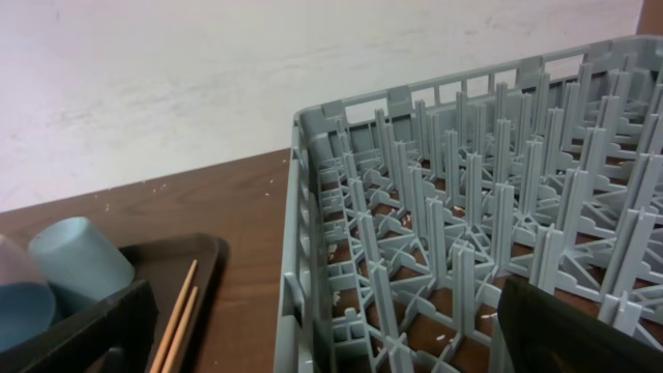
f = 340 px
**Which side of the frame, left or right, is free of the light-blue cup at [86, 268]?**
right

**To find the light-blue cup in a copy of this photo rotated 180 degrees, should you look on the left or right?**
right

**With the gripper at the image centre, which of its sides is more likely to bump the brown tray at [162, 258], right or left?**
left

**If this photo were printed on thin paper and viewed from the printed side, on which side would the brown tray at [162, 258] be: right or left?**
left

